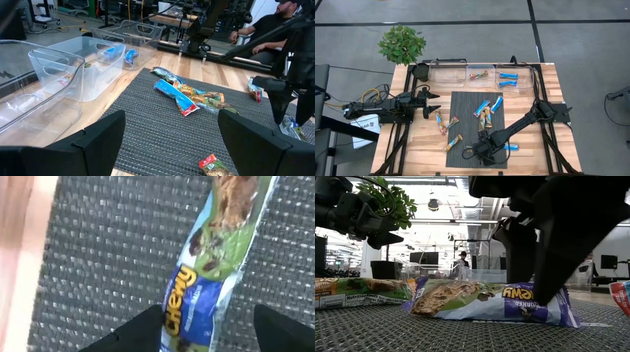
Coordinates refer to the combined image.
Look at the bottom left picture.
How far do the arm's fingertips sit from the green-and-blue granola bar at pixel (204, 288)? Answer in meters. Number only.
0.017
